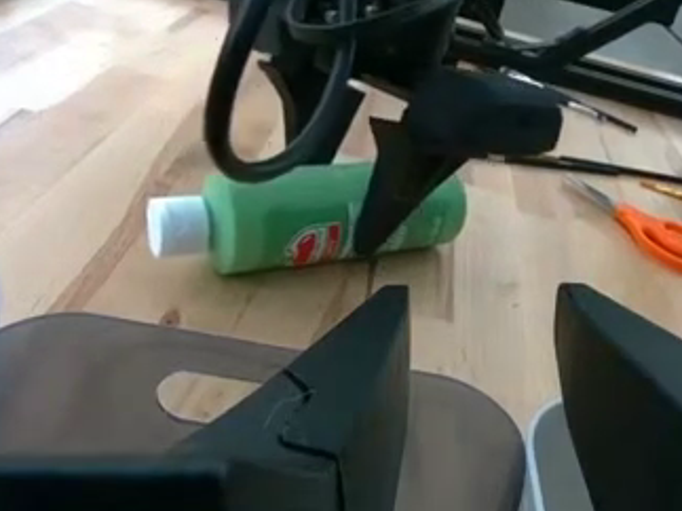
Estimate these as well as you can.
Question: Check this for me: is the white cap at pixel (178, 214) narrower than 10 mm?
Answer: No.

Question: In which horizontal direction must the white cap at pixel (178, 214) be translated to be centred in the frame?
Answer: right

